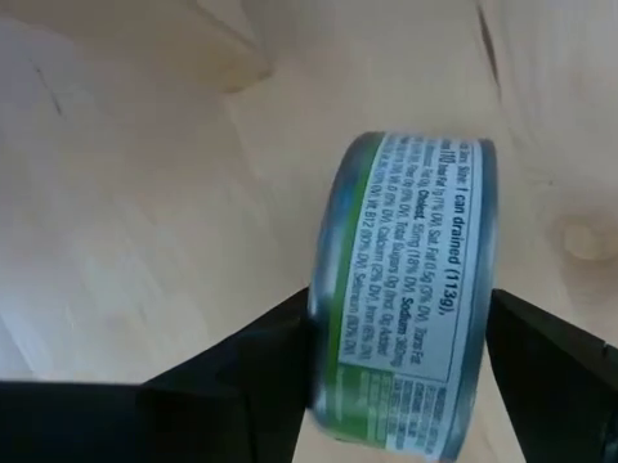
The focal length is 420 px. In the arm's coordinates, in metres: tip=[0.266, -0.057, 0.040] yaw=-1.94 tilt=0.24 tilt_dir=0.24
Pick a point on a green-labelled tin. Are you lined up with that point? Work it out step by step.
Green-labelled tin: pixel (403, 290)
Going straight down, the gripper lands at: (403, 308)
Gap right in the picture: about 0.001 m
Gap up in the picture: about 0.012 m
Picture right, in the arm's axes = (cos(yaw), sin(yaw)) = (cos(-1.94), sin(-1.94)) = (-0.361, -0.933)
Picture up, in the arm's axes = (-sin(yaw), cos(yaw)) = (0.933, -0.361)
Move = gap right * picture right + gap up * picture up = 0.001 * (-0.361, -0.933) + 0.012 * (0.933, -0.361) = (0.011, -0.005) m
Goal = tip + move = (0.266, -0.057) + (0.011, -0.005) = (0.277, -0.062) m
Length of the move = sqrt(0.011^2 + (-0.005)^2) = 0.012 m
Lined up (within 0.02 m)? 0.012 < 0.02, so yes
